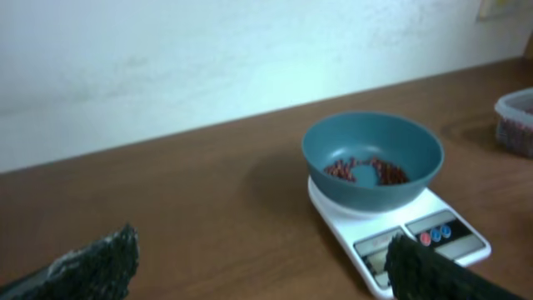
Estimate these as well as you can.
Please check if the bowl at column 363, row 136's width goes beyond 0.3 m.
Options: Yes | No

No

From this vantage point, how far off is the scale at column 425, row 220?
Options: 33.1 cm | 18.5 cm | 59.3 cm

33.1 cm

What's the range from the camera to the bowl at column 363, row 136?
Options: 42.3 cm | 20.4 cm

42.3 cm

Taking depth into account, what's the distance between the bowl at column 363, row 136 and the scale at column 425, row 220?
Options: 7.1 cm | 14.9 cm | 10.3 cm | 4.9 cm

14.9 cm

